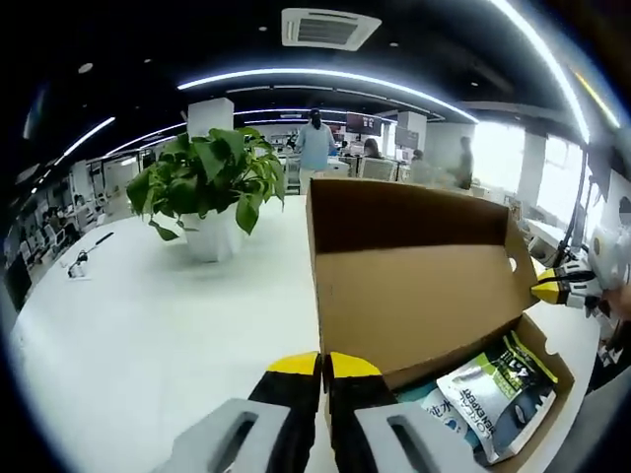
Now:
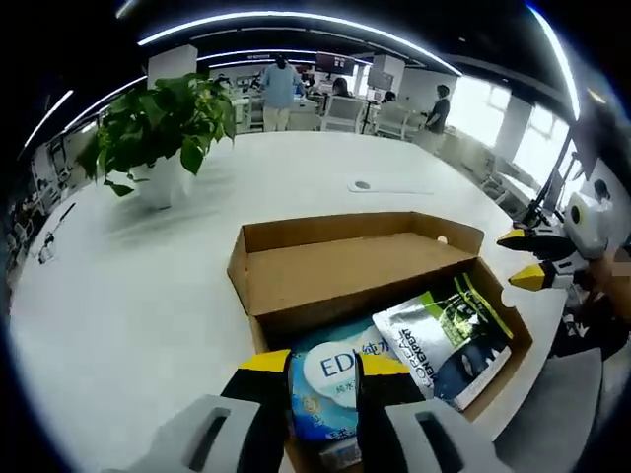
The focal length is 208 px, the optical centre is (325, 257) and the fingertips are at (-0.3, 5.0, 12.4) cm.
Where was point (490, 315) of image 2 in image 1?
[537, 366]
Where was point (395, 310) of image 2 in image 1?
[456, 373]
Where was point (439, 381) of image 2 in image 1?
[497, 432]
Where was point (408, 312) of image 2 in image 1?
[467, 374]
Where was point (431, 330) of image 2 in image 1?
[487, 387]
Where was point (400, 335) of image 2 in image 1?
[461, 395]
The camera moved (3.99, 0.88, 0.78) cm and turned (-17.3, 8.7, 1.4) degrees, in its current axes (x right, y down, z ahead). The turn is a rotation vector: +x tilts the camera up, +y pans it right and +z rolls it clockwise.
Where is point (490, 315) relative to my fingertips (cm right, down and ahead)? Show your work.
Match in image 1: (537, 366)
Lens distortion: too large to triangulate
Depth by eye: about 19.2 cm
Right of the camera: about 20.7 cm
Down from the camera: about 7.4 cm
From the fingertips = (right, down, depth) - fingertips = (20.7, 7.4, 19.2) - (-0.3, 5.0, 12.4) = (21.0, 2.4, 6.8) cm
If I closed now, would that point be between the fingertips? no
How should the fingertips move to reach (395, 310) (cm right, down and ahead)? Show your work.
Match in image 1: (456, 373)
Lens distortion: too large to triangulate
Depth by eye: about 20.2 cm
Right of the camera: about 7.3 cm
Down from the camera: about 5.6 cm
From the fingertips = (right, down, depth) - fingertips = (7.3, 5.6, 20.2) - (-0.3, 5.0, 12.4) = (7.6, 0.6, 7.8) cm
If I closed now, would that point be between the fingertips? no
